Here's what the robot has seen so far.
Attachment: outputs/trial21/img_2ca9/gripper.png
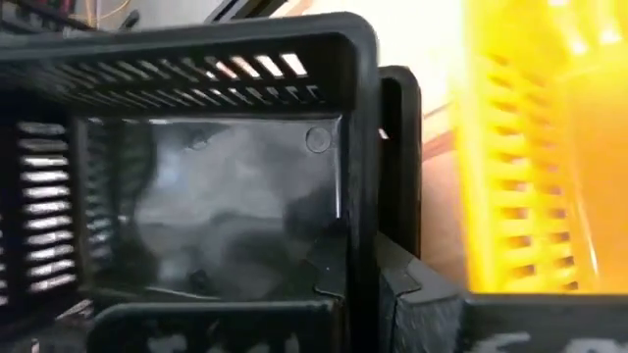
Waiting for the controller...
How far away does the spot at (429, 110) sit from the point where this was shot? The depth is 14.6 centimetres.
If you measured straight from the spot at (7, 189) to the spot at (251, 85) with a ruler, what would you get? Around 14.5 centimetres.
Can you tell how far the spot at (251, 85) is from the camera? Maybe 12.5 centimetres.
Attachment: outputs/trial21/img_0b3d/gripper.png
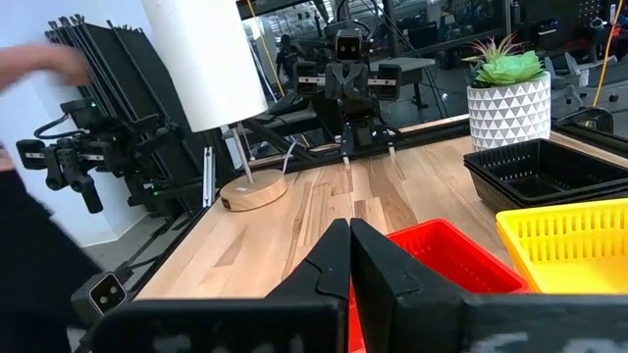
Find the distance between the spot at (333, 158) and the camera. Depth: 76.9 centimetres.
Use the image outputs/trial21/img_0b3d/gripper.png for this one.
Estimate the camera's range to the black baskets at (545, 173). Around 44.4 centimetres.
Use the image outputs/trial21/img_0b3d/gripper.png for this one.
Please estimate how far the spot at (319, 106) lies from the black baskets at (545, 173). Roughly 81.9 centimetres.
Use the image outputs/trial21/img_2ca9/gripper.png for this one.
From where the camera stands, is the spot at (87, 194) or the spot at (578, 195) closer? the spot at (578, 195)
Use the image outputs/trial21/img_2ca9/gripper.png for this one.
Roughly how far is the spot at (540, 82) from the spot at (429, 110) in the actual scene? It's about 4.3 centimetres.
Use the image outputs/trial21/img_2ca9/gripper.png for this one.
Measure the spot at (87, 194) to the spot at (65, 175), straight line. Best guess: 1.5 centimetres.
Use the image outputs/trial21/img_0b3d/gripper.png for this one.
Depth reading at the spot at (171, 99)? 299.5 centimetres or so.
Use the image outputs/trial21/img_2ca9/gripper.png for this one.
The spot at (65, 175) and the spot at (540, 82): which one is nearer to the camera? The spot at (540, 82) is nearer.
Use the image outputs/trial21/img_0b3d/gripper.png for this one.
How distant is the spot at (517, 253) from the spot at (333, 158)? About 54.3 centimetres, straight-line.
